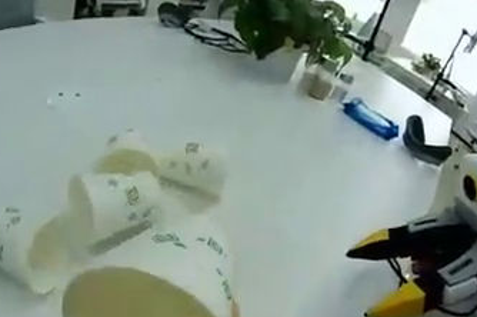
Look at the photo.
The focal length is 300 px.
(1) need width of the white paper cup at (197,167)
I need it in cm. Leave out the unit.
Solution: 6
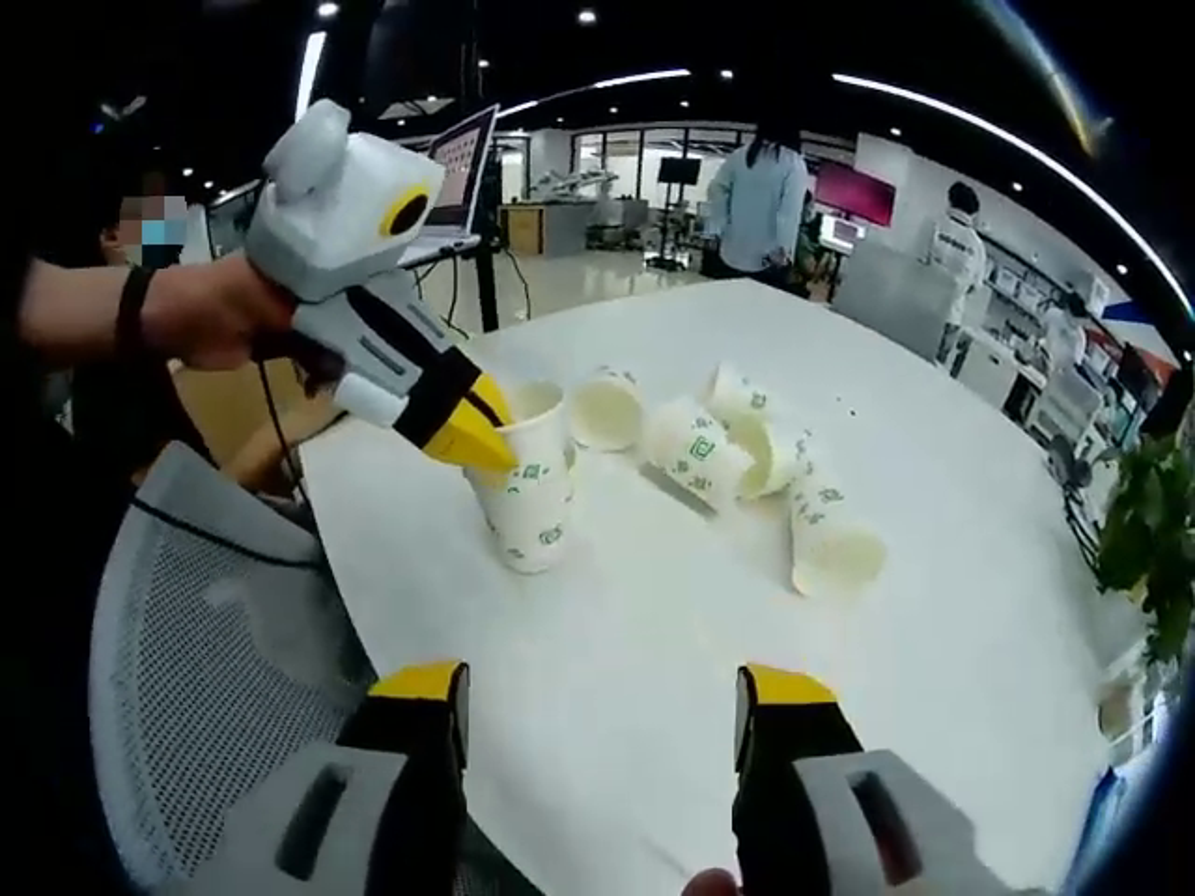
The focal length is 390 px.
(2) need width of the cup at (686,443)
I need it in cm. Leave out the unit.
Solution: 6
